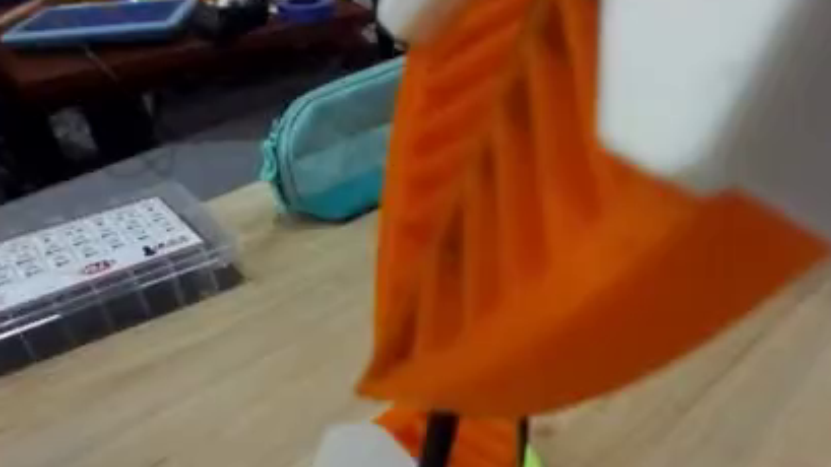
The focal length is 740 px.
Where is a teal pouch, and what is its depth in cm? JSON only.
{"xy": [328, 139], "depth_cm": 58.8}
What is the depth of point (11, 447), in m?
0.409
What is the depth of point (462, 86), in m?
0.129
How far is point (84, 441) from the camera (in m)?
0.413
